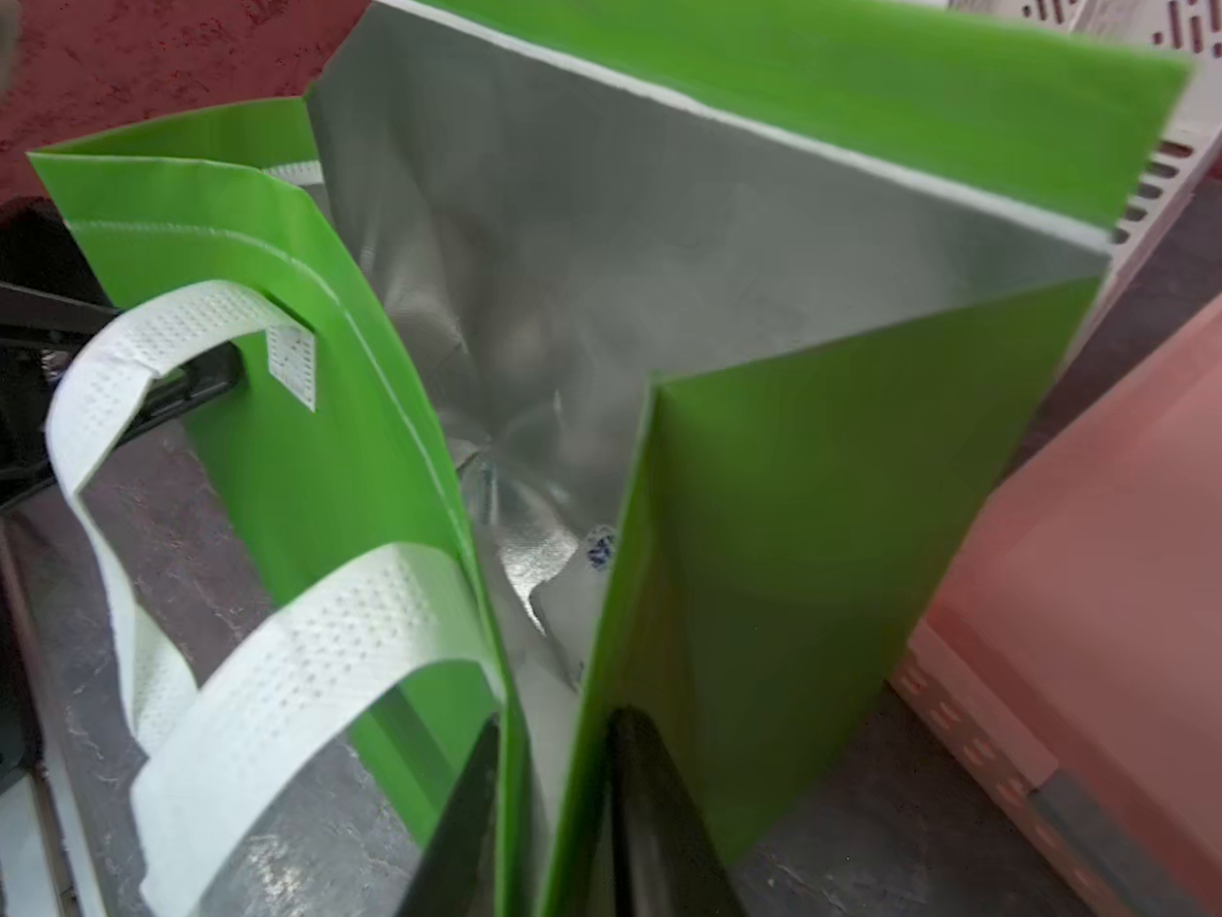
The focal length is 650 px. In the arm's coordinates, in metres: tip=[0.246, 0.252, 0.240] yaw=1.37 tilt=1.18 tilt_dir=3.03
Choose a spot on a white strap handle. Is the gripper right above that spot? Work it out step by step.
White strap handle: pixel (327, 677)
Spot straight below the gripper: (592, 758)
Offset right in the picture ~ -0.036 m
Offset up in the picture ~ 0.008 m
Picture right, in the arm's axes = (cos(yaw), sin(yaw)) = (cos(1.37), sin(1.37)) = (0.199, 0.980)
Picture up, in the arm's axes = (-sin(yaw), cos(yaw)) = (-0.980, 0.199)
Move = offset right * picture right + offset up * picture up = -0.036 * (0.199, 0.980) + 0.008 * (-0.980, 0.199) = (-0.015, -0.034) m
Target = tip + move = (0.246, 0.252) + (-0.015, -0.034) = (0.231, 0.218) m
Length of the move = sqrt((-0.015)**2 + (-0.034)**2) = 0.037 m
Lined up (within 0.02 m)? 0.037 >= 0.02, so no
